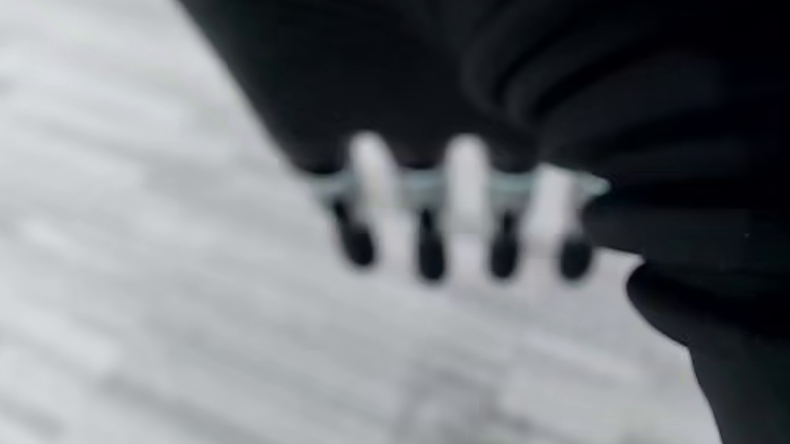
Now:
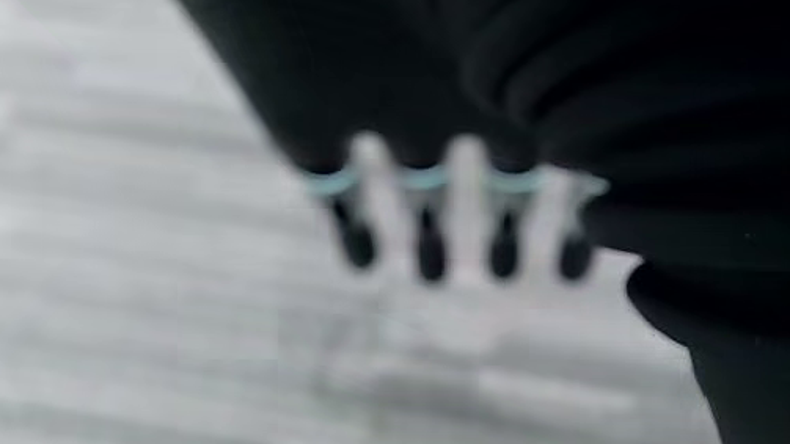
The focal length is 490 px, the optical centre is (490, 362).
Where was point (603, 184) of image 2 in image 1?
on the gripper
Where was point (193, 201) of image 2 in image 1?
hidden
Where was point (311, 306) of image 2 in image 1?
[450, 366]
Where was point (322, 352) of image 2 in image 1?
[451, 412]
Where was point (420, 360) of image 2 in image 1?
[544, 440]
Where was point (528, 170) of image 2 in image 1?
on the gripper
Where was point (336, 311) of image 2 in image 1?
[472, 375]
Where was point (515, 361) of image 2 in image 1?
out of view
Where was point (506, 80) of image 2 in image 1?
on the gripper
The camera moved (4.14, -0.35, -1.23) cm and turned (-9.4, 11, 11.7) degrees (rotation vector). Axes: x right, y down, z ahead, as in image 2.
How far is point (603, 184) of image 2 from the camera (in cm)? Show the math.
Match in image 1: it moves with the camera, so can't triangulate
Depth by eye ≈ 7.8 cm
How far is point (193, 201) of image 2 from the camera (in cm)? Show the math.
Match in image 1: hidden, so can't triangulate
Depth by eye ≈ 59.9 cm
